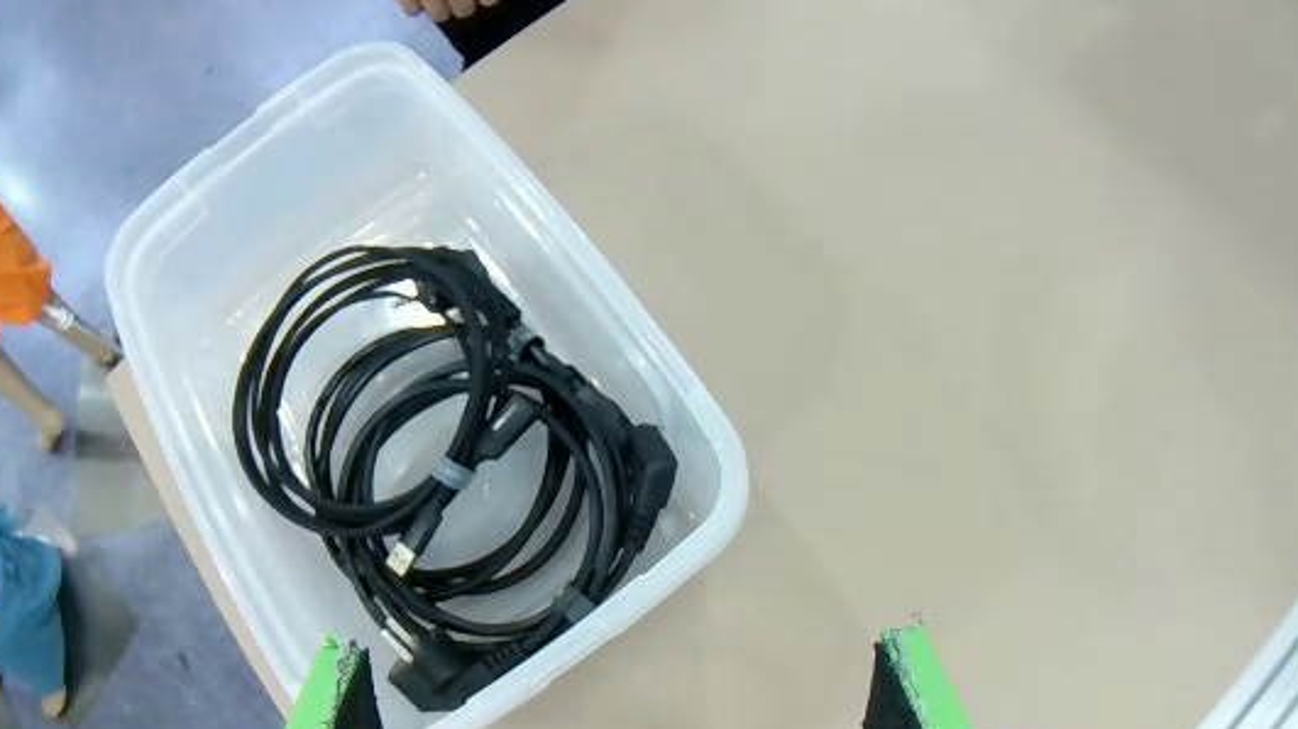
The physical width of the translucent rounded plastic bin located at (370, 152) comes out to 21.2 centimetres.
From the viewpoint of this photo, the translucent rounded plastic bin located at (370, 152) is 49.0 centimetres away.
